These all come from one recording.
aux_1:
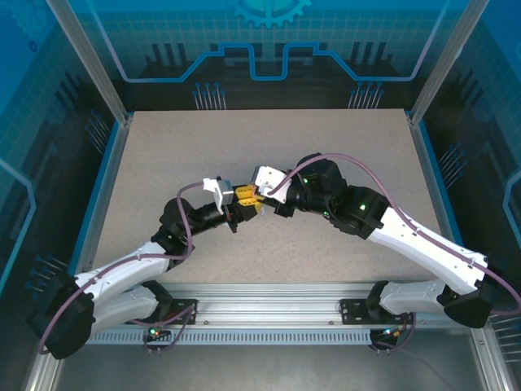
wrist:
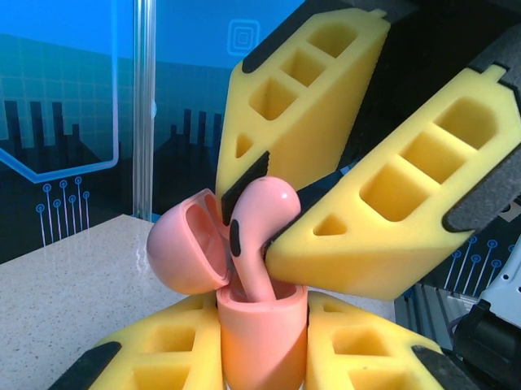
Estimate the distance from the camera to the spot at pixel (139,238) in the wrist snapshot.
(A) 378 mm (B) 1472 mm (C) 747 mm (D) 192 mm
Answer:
C
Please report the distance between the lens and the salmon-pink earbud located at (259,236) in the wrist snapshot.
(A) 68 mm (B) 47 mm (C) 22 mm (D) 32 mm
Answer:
A
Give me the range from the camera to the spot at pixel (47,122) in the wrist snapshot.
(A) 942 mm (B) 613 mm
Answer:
B
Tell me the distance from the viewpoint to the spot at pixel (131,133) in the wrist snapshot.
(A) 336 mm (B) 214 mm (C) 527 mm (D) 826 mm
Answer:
D
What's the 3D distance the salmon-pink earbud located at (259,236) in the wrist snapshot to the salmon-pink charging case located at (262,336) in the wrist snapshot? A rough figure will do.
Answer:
21 mm
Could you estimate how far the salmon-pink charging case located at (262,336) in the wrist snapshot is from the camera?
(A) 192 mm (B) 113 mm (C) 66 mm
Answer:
C
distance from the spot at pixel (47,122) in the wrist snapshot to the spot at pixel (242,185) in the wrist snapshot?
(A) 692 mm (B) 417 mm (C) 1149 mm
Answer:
A
